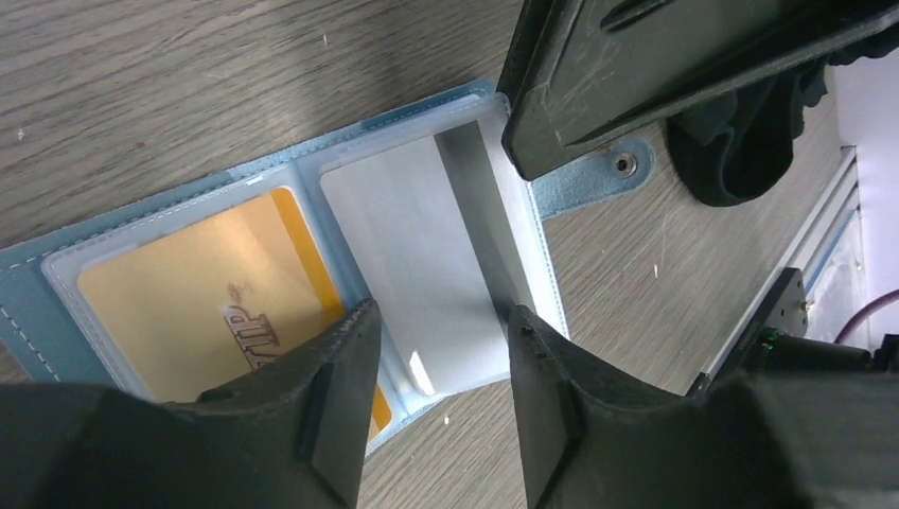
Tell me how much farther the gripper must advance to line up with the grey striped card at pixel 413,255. I'd say 1.4 centimeters.
